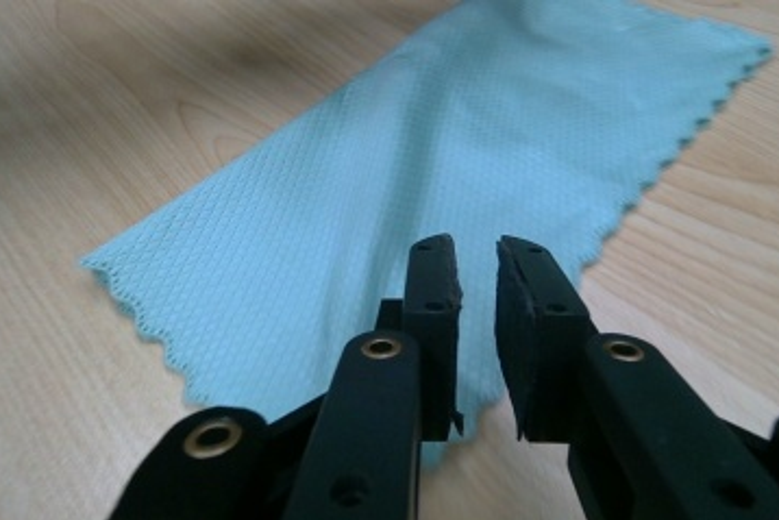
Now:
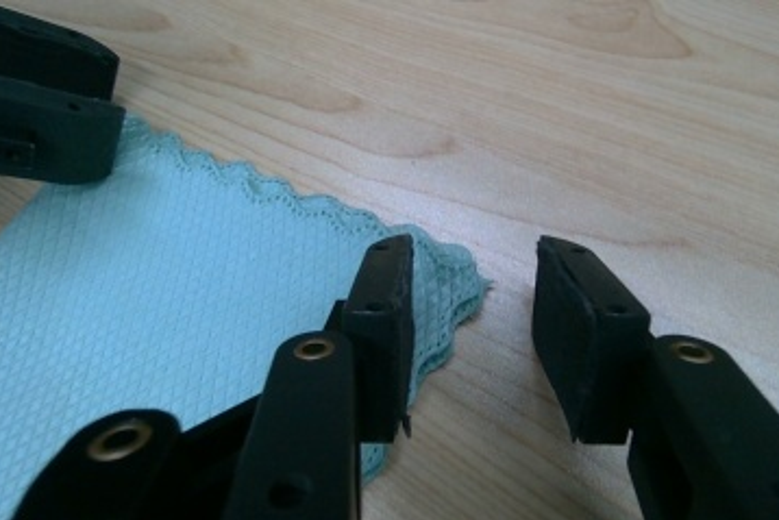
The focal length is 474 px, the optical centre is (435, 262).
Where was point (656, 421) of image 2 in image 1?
on the gripper
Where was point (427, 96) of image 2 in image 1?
out of view
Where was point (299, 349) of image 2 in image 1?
on the gripper
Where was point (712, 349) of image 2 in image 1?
on the gripper
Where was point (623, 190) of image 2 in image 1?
out of view
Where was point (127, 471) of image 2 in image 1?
on the gripper
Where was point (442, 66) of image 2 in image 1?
out of view
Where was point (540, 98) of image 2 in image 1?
out of view
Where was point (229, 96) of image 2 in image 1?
out of view
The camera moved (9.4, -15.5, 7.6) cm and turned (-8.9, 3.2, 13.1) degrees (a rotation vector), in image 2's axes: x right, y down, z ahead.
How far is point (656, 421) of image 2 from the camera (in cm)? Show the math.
Same point in image 1: it moves with the camera, so can't triangulate
Depth ≈ 6.6 cm
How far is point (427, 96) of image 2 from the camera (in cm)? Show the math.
Same point in image 1: out of view, so can't triangulate
Depth ≈ 14.2 cm
